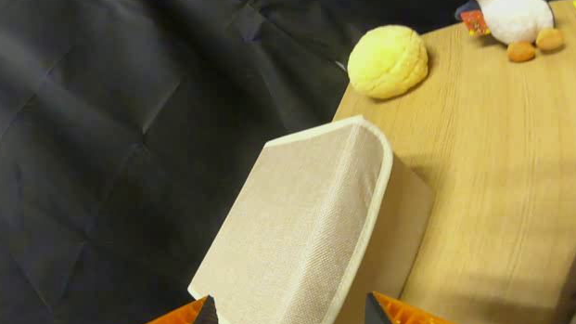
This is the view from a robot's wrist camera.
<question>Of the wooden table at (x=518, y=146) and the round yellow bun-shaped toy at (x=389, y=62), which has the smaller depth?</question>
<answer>The wooden table.</answer>
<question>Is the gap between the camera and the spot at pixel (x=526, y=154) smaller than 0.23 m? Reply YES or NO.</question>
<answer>NO.</answer>
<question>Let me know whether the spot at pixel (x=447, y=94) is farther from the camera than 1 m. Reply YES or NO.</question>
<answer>NO.</answer>
